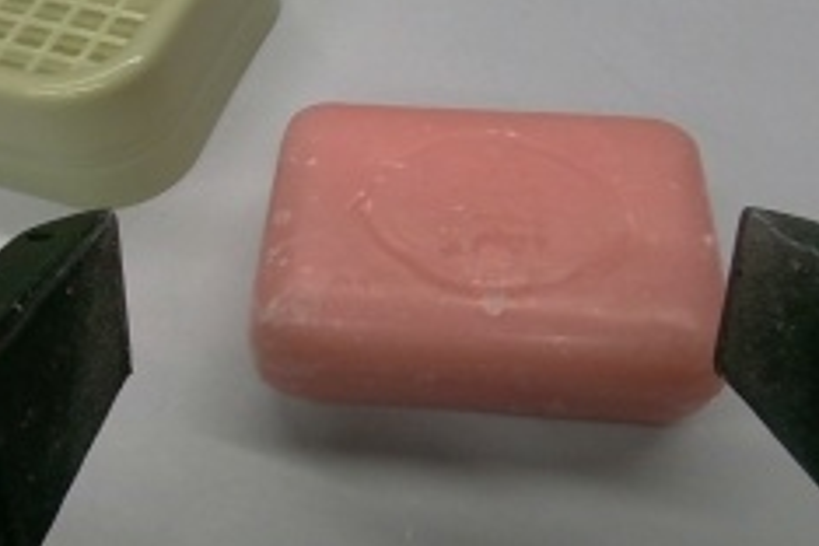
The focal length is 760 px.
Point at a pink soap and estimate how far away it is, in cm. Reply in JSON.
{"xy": [491, 267], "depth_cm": 12.1}
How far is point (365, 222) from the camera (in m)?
0.126
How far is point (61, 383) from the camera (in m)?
0.080
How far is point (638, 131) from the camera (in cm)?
13.6
